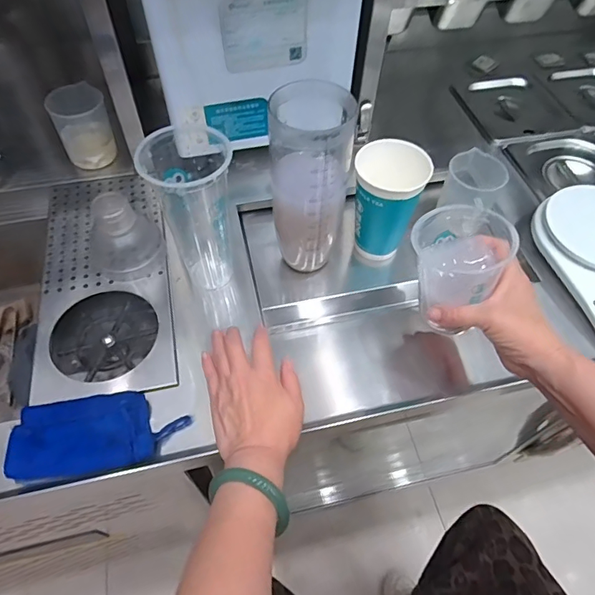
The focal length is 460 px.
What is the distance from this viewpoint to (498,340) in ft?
1.291

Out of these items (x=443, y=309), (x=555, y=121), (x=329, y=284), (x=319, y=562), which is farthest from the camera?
(x=319, y=562)

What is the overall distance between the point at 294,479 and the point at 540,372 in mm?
915

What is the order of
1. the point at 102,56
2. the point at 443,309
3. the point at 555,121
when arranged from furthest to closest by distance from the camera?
the point at 555,121 → the point at 102,56 → the point at 443,309

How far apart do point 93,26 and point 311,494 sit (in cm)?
108.0

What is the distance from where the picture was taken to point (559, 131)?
71.3cm

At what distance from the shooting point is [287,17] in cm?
51.6

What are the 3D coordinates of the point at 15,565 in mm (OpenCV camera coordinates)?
(-415, 394, 670)

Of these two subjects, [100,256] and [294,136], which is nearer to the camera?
[294,136]

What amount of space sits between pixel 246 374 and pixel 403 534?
827mm

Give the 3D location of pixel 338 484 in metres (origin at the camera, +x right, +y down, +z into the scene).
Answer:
(0.108, 0.486, 1.182)

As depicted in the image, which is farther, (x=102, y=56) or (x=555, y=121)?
(x=555, y=121)

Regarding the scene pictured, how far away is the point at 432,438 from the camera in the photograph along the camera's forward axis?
1.156 m

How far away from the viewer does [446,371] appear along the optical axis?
0.558 m

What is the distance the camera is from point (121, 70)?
53.3 centimetres

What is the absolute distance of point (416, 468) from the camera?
115.3 centimetres

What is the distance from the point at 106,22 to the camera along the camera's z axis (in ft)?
1.610

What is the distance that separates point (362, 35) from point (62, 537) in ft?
2.502

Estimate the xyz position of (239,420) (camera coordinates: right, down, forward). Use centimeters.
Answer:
(-5.4, 11.3, 42.1)

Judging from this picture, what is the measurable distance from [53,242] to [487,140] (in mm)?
641

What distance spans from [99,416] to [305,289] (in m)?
0.322

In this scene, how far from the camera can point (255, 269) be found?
2.205 ft

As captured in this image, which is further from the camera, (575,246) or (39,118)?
(39,118)
